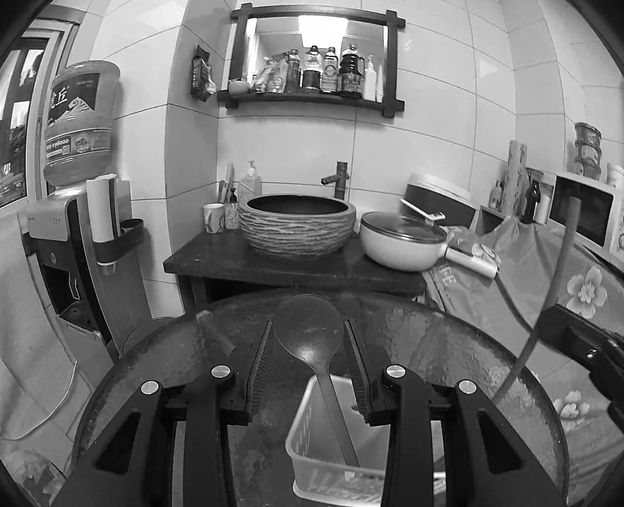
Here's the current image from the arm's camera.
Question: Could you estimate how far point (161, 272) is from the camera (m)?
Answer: 0.736 m

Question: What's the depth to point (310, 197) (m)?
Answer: 0.933 m

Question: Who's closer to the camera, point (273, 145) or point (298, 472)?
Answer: point (298, 472)

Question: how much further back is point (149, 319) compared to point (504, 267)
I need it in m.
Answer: 0.186 m

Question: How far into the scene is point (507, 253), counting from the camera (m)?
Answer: 0.699 m

